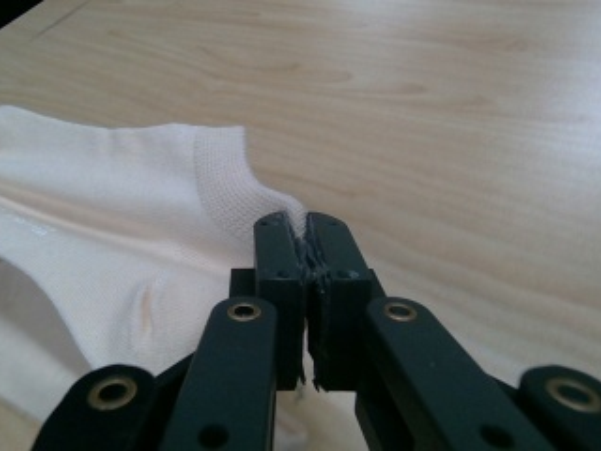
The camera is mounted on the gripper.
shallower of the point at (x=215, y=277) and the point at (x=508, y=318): The point at (x=215, y=277)
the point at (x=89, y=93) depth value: 31.9 centimeters
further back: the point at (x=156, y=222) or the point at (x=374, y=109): The point at (x=374, y=109)
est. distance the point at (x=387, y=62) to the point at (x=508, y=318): 18.6 centimeters
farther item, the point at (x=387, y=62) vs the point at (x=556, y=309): The point at (x=387, y=62)
